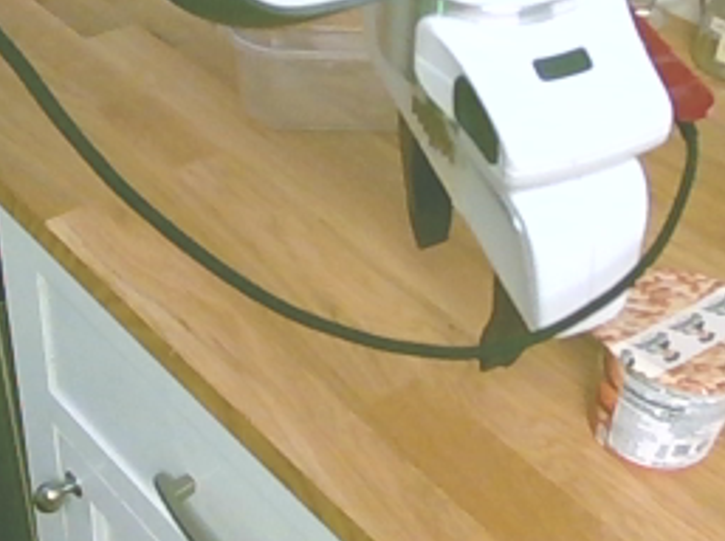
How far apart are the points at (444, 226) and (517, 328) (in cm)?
10.0
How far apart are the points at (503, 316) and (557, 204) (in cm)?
10.9
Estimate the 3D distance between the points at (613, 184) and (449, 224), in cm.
19.9
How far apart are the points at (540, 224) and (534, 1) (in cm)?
7.7
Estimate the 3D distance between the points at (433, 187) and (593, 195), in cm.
17.6
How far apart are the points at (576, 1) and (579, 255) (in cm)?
9.0
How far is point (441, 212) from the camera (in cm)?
57.7
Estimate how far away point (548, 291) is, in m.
0.41
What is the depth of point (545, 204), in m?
0.39
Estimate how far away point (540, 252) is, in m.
0.39
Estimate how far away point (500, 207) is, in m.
0.43
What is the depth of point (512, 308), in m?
0.48
